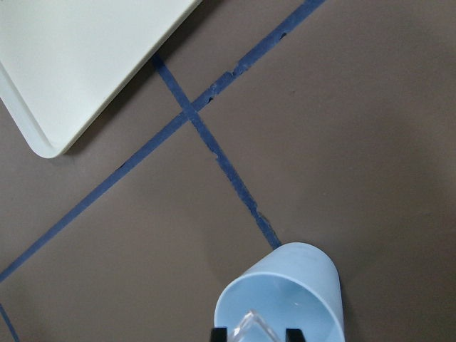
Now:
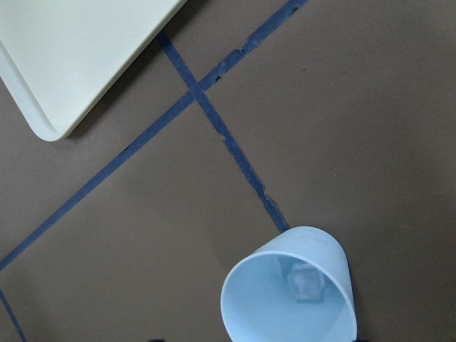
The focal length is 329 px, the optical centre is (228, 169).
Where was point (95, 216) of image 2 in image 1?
[93, 231]
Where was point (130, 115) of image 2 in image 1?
[126, 133]
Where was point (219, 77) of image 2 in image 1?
[211, 98]
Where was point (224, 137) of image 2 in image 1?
[216, 156]
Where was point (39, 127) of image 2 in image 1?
[37, 145]
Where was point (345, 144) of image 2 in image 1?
[333, 164]
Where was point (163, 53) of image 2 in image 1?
[157, 75]
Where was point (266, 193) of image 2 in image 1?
[258, 210]
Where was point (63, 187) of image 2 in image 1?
[61, 202]
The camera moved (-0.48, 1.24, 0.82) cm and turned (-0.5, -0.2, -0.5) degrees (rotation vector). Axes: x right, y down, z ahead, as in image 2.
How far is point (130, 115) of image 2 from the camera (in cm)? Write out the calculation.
Same point in image 1: (126, 133)
Lens distortion: small
With the camera's turn undone = (126, 133) rotated by (0.5, 0.2, 0.5) degrees = (127, 129)
Parallax in y = 129 - 115 = 14 px
Pixels from centre = 129 - 169 = -40 px
Depth = (focal length × move down - pixels from centre × move ahead) / parallax = (329 × 1.24 - (-40) × 0.82) / 14 = (407.96 - (-32.8)) / 14 = 440.76 / 14 = 31.5 cm
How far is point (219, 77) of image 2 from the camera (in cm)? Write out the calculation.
Same point in image 1: (211, 98)
Lens distortion: small
With the camera's turn undone = (211, 98) rotated by (0.5, 0.2, 0.5) degrees = (213, 95)
Parallax in y = 95 - 77 = 18 px
Pixels from centre = 95 - 169 = -74 px
Depth = (focal length × move down - pixels from centre × move ahead) / parallax = (329 × 1.24 - (-74) × 0.82) / 18 = (407.96 - (-60.68)) / 18 = 468.64 / 18 = 26.0 cm
